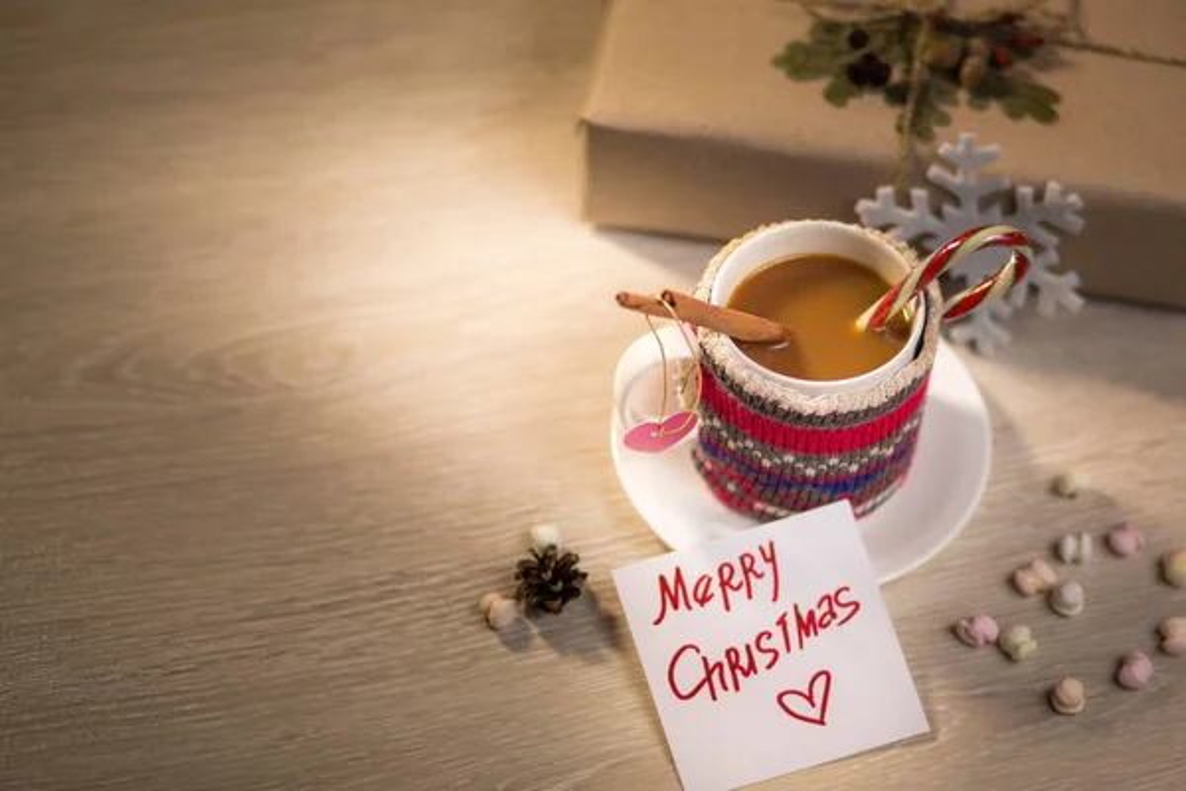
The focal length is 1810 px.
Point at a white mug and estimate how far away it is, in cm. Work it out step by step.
Position in the image: (722, 287)
Endpoints: (615, 382), (904, 256)
Size in pixels = √((904 − 615)² + (382 − 256)²) = 315 px
Actual size ≈ 11.5 cm
Depth = focal length × actual size ÷ size in pixels = 1810 × 11.5 ÷ 315 = 66.1 cm
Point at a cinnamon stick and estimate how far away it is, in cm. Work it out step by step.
Position in the image: (708, 317)
Endpoints: (617, 295), (793, 337)
Size in pixels = √((793 − 617)² + (337 − 295)²) = 181 px
Actual size ≈ 6.2 cm
Depth = focal length × actual size ÷ size in pixels = 1810 × 6.2 ÷ 181 = 62.0 cm
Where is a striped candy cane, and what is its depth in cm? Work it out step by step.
Position in the image: (949, 262)
Endpoints: (856, 321), (1028, 244)
Size in pixels = √((1028 − 856)² + (321 − 244)²) = 188 px
Actual size ≈ 6.5 cm
Depth = focal length × actual size ÷ size in pixels = 1810 × 6.5 ÷ 188 = 62.6 cm
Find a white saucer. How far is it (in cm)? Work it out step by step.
Position in the image: (888, 525)
Endpoints: (635, 505), (991, 461)
Size in pixels = √((991 − 635)² + (505 − 461)²) = 359 px
Actual size ≈ 13.9 cm
Depth = focal length × actual size ÷ size in pixels = 1810 × 13.9 ÷ 359 = 70.1 cm
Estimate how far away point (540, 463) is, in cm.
73.4
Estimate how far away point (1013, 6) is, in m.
0.756
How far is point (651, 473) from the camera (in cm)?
70.9
